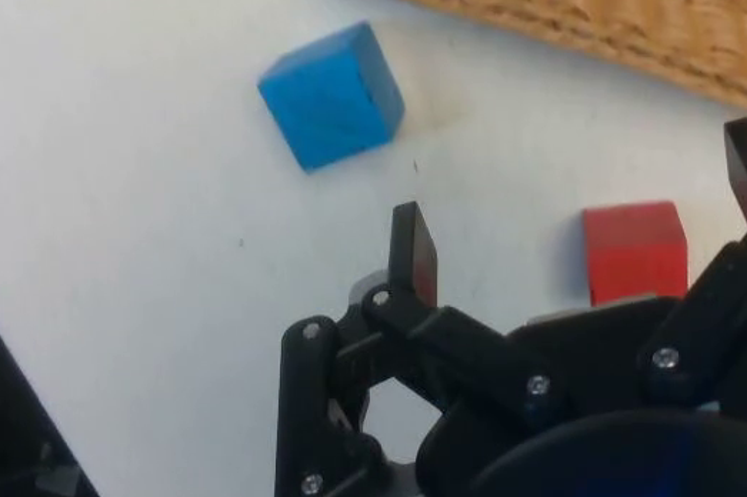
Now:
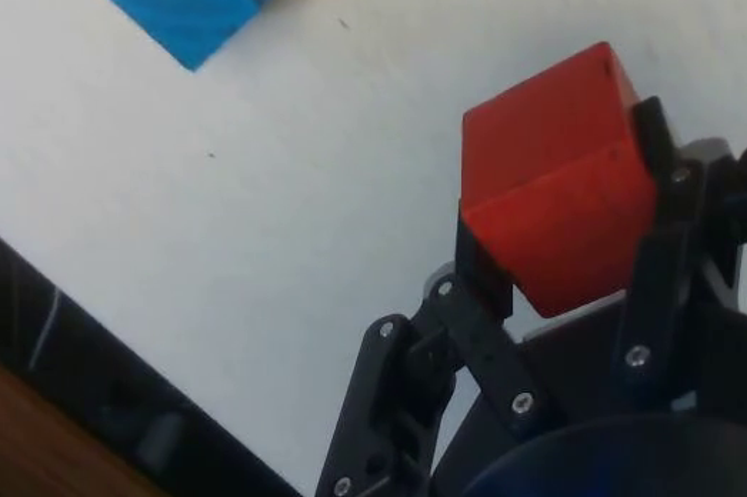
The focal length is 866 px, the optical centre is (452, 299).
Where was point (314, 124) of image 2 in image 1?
[354, 240]
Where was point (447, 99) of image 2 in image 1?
[477, 244]
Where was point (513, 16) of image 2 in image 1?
[553, 195]
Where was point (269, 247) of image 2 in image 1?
[257, 338]
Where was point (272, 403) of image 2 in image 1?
[181, 493]
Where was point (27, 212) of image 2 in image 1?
[15, 259]
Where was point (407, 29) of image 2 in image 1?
[467, 184]
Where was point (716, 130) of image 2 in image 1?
hidden
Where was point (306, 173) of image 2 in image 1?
[326, 278]
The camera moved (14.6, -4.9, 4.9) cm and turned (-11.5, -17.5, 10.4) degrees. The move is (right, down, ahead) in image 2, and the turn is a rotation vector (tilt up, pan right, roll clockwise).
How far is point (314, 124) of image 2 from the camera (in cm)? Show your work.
Match in image 1: (354, 240)
Lens distortion: small
Without the rotation = (354, 240) rotated by (11.5, 17.5, -10.4) degrees = (596, 54)
Disparity in x = 596 - 314 = 282 px
Pixels from centre = 596 - 452 = 144 px
Depth = (focal length · move right - pixels from centre · move ahead) / disparity = (866 · 14.6 - 144 · 4.9) / 282 = (12643.6 - 705.6) / 282 = 11938 / 282 = 42.3 cm
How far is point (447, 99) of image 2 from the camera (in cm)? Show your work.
Match in image 1: (477, 244)
Lens distortion: small
Without the rotation = (477, 244) rotated by (11.5, 17.5, -10.4) degrees = (729, 26)
Disparity in x = 729 - 447 = 282 px
Pixels from centre = 729 - 452 = 277 px
Depth = (focal length · move right - pixels from centre · move ahead) / disparity = (866 · 14.6 - 277 · 4.9) / 282 = (12643.6 - 1357.3) / 282 = 11286.3 / 282 = 40.0 cm
